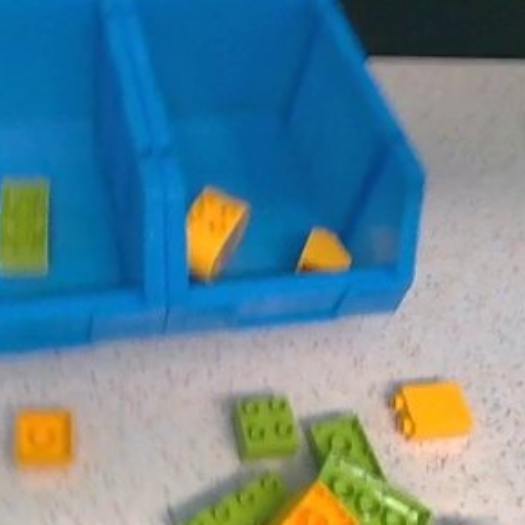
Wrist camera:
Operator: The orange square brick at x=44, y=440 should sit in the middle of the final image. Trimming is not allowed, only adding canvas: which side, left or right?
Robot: left
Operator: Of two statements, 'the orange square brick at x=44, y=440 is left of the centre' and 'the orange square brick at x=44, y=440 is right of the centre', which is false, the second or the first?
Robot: the second
